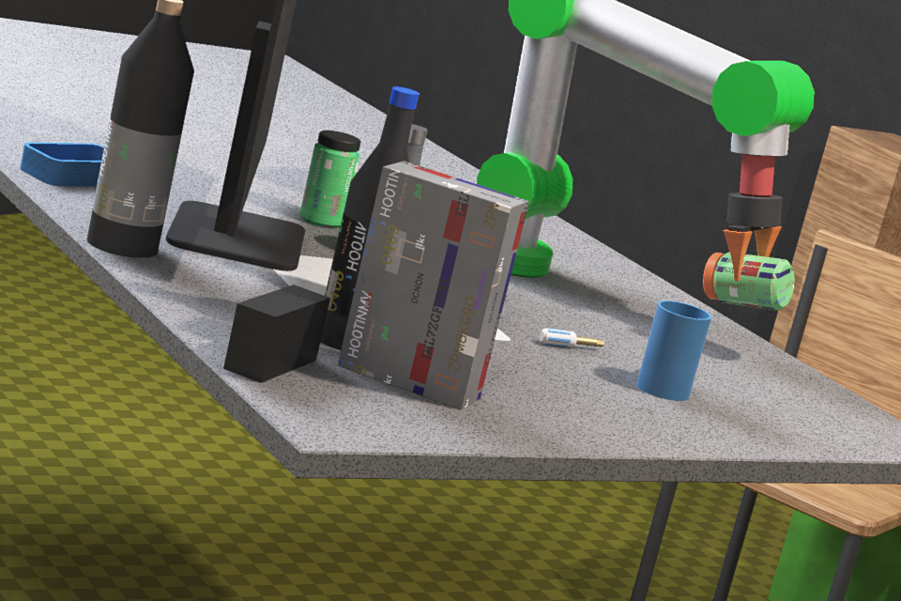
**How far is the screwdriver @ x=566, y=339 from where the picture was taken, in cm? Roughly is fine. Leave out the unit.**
260

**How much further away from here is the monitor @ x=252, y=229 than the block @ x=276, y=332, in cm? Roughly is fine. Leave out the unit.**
55

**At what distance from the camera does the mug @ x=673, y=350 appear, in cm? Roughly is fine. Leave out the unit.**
249

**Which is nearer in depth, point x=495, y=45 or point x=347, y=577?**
point x=347, y=577

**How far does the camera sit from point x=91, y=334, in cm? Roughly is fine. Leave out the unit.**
521

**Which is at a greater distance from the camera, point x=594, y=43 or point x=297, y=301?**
point x=594, y=43

